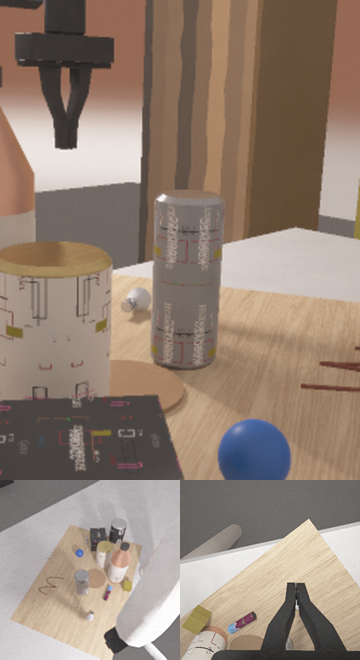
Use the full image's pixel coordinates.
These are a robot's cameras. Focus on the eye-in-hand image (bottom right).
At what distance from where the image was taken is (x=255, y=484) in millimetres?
934

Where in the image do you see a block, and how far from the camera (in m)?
(197, 620), 0.345 m

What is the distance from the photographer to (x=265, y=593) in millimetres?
349

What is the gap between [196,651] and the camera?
1.114ft

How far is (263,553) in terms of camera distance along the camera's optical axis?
310 millimetres

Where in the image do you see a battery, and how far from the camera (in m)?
(242, 622), 0.364 m

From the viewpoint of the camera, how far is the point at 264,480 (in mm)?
920

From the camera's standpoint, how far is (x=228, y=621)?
0.387 m

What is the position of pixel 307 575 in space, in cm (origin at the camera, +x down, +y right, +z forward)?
(1.0, 7.3, 32.4)

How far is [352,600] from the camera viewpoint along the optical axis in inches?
13.50

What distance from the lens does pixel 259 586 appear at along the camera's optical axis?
0.343 m

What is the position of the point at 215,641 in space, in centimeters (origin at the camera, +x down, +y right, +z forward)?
(14.3, -10.9, 36.8)
